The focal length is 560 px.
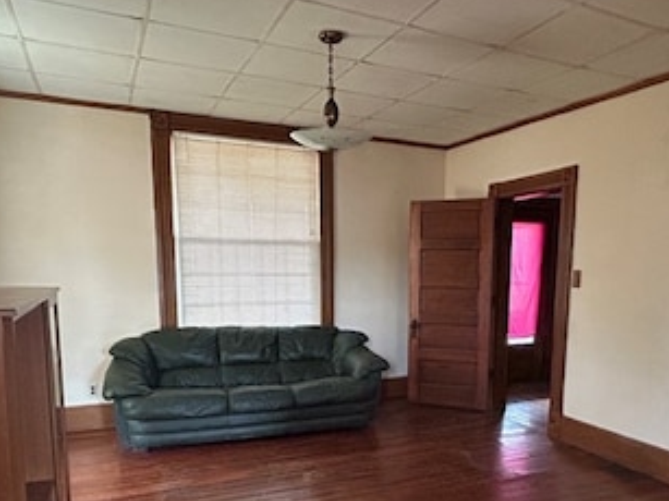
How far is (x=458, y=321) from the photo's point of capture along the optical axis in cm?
533

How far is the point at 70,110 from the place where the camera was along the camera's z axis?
494 cm

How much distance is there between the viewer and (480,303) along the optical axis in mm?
5208

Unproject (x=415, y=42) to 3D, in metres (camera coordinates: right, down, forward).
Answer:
(0.49, -1.13, 3.41)

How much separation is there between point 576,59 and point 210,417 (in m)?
3.48

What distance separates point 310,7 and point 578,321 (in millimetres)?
2915

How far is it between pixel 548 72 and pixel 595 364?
2.10 meters

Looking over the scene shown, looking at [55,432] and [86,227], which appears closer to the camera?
[55,432]

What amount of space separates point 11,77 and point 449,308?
3888 mm

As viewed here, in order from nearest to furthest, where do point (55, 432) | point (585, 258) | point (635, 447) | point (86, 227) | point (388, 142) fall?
point (55, 432), point (635, 447), point (585, 258), point (86, 227), point (388, 142)

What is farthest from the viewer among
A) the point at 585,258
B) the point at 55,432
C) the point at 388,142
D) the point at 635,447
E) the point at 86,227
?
the point at 388,142

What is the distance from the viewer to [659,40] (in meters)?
3.15

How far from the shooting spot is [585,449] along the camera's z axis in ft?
13.0

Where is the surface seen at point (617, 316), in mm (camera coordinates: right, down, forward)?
(2073, 494, 3852)

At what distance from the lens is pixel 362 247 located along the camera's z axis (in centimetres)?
583

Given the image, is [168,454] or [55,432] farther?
[168,454]

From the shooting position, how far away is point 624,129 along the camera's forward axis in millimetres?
3938

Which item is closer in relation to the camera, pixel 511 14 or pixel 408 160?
pixel 511 14

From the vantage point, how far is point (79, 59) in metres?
3.97

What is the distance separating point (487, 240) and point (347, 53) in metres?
2.37

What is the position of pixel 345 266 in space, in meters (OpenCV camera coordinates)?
(0.14, 0.22, 5.76)

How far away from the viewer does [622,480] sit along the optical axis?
3.32m

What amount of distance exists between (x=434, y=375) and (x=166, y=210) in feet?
9.58
